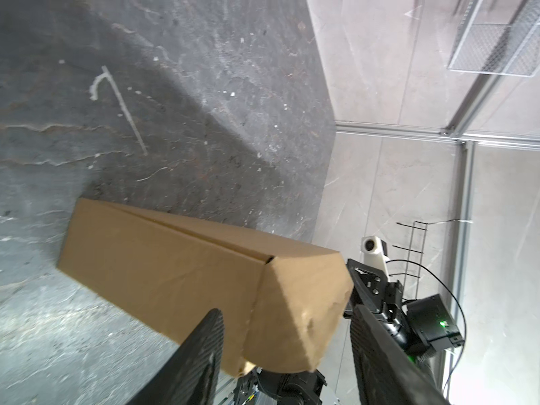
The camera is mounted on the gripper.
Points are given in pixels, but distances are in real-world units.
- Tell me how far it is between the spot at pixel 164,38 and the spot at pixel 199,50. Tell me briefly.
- I'd say 0.044 meters.
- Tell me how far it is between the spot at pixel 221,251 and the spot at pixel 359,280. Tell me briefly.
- I'd say 0.297 meters.
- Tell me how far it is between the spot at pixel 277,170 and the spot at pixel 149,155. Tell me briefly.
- I'd say 0.282 meters.
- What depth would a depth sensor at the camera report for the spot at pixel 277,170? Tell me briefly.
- I'd say 0.472 meters.
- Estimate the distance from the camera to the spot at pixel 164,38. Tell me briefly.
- Maybe 0.213 meters.
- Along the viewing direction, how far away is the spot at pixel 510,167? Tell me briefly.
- 0.669 meters.
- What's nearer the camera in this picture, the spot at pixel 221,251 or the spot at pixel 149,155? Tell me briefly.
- The spot at pixel 221,251 is closer.
